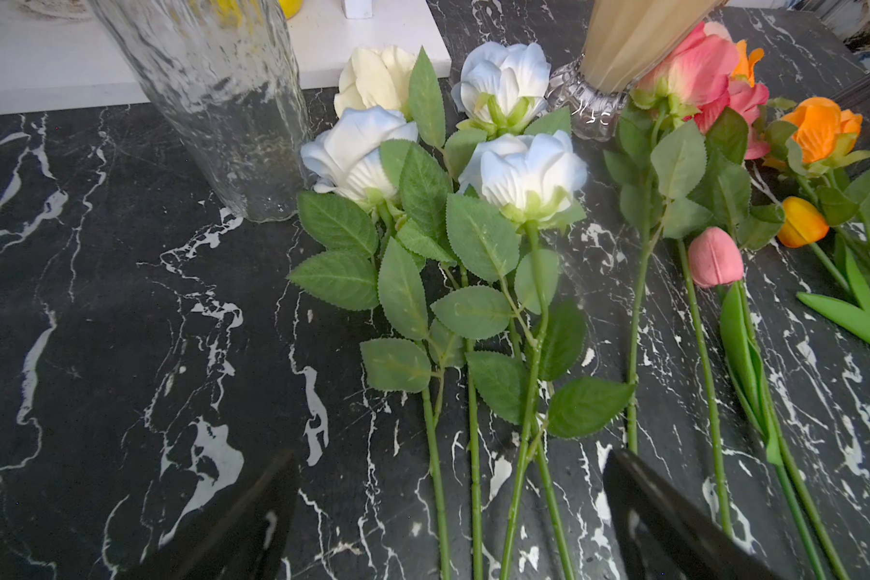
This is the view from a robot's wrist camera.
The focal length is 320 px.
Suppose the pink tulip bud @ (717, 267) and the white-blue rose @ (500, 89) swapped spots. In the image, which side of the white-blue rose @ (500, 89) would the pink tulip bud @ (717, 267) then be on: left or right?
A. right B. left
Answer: B.
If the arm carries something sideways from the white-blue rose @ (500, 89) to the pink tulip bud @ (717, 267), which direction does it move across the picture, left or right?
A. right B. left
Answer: A.
